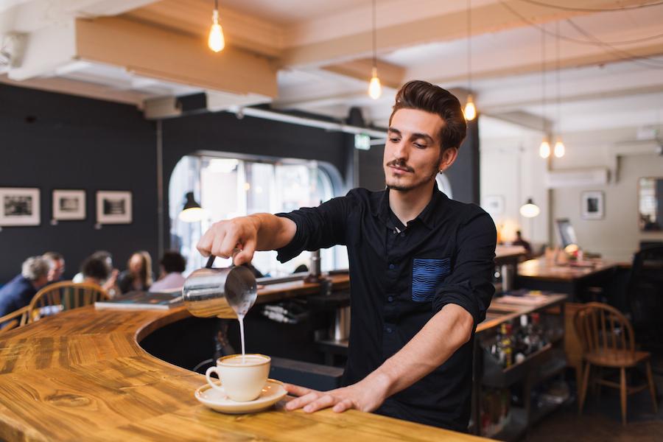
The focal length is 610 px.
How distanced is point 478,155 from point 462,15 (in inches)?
152

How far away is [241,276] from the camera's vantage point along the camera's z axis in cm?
129

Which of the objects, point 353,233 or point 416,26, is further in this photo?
point 416,26

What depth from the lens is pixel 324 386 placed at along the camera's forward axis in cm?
254

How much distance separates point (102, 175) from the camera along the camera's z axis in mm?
7461

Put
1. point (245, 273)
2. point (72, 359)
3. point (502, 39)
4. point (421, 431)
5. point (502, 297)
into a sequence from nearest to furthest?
point (421, 431)
point (245, 273)
point (72, 359)
point (502, 297)
point (502, 39)

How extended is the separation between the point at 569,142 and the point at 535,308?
10.1 meters

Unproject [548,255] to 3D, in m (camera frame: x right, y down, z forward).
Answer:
(3.34, 0.53, 9.31)

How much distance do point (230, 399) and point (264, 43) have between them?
5.32 metres

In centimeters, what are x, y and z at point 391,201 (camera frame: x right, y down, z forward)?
(17, -6, 172)

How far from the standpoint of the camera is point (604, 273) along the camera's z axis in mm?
7574

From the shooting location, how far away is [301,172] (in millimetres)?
10766

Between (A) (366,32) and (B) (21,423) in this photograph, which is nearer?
(B) (21,423)

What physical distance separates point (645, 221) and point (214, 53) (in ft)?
34.0

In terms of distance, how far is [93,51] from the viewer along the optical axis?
4.71 metres

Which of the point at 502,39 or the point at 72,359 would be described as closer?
the point at 72,359

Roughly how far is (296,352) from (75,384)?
86.9 inches

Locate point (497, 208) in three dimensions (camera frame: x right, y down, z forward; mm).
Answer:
(3856, -282, 14047)

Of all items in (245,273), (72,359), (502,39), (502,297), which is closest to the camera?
(245,273)

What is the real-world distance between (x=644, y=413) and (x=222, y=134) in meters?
6.44

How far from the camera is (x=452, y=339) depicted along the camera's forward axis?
140 centimetres

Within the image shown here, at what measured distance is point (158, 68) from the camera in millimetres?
5281

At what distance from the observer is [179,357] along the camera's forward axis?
2924 millimetres
